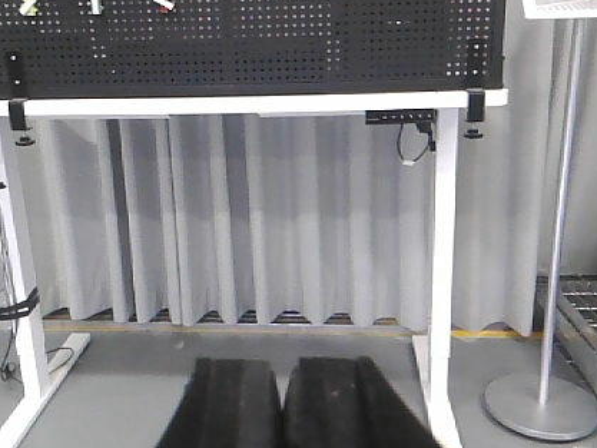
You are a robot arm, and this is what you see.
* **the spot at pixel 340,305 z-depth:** 2.25 m.
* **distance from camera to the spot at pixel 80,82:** 1.35 m.
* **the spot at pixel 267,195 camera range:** 2.13 m.
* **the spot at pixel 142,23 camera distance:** 1.31 m.
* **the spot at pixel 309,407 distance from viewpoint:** 0.10 m.
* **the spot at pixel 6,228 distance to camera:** 1.70 m.
